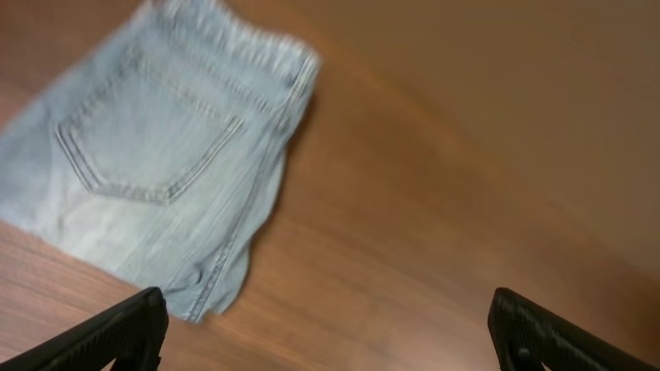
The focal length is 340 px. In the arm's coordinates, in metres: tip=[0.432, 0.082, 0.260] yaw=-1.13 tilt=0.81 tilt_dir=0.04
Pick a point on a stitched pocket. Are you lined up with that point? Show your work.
Stitched pocket: pixel (142, 135)
Spot straight below the gripper: (229, 286)
Error right in the picture ≈ -0.093 m
Error up in the picture ≈ 0.138 m
Picture right, in the arm's axes = (cos(yaw), sin(yaw)) = (cos(-1.13), sin(-1.13)) = (0.427, -0.904)
Picture up, in the arm's axes = (-sin(yaw), cos(yaw)) = (0.904, 0.427)
Move = error right · picture right + error up · picture up = -0.093 · (0.427, -0.904) + 0.138 · (0.904, 0.427) = (0.085, 0.143) m
Goal = tip + move = (0.432, 0.082) + (0.085, 0.143) = (0.517, 0.225) m
Length of the move = √(0.085² + 0.143²) = 0.166 m
Lined up (within 0.02 m)? 0.166 ≥ 0.02, so no
